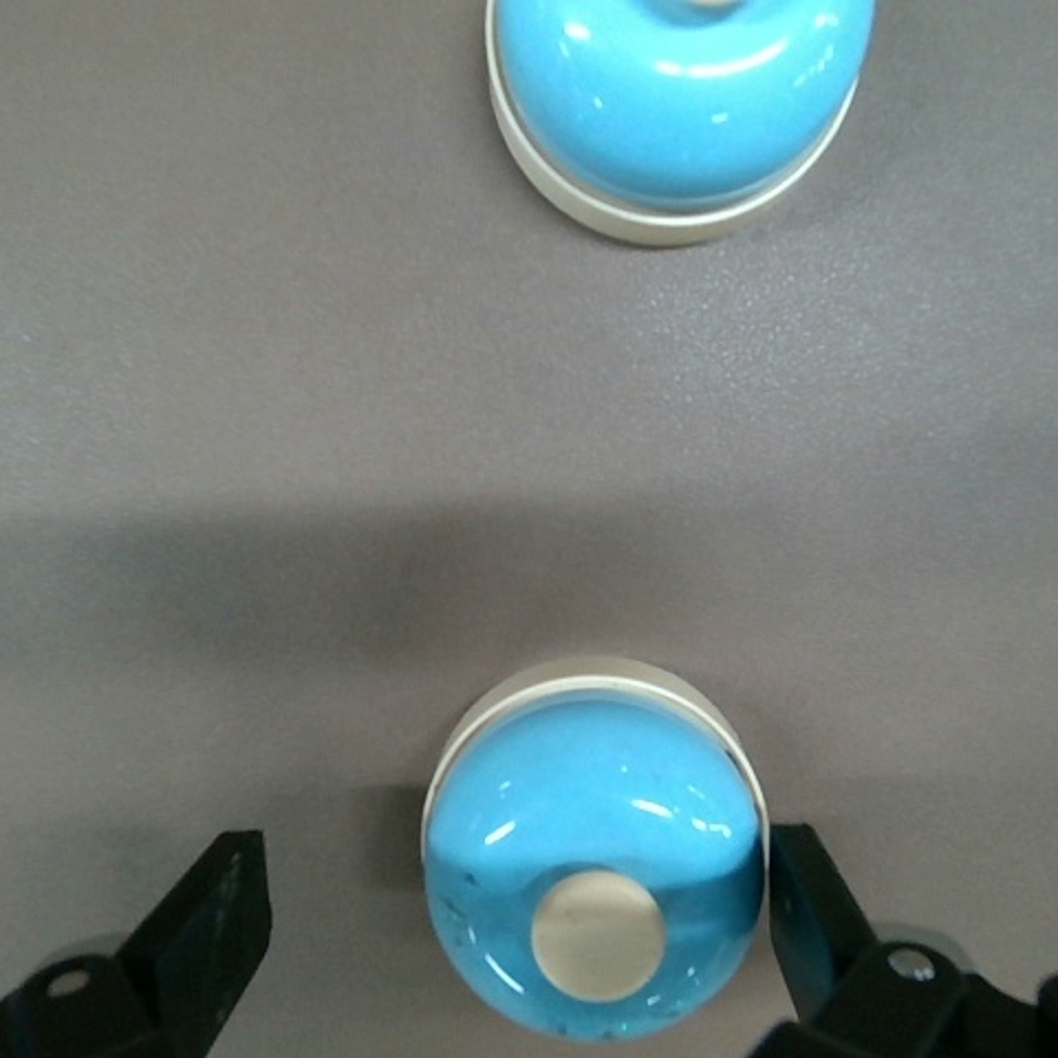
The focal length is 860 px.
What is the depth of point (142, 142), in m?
0.154
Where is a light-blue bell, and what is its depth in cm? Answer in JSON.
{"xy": [660, 120], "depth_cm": 12.3}
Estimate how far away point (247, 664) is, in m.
0.164
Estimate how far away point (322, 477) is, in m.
0.160
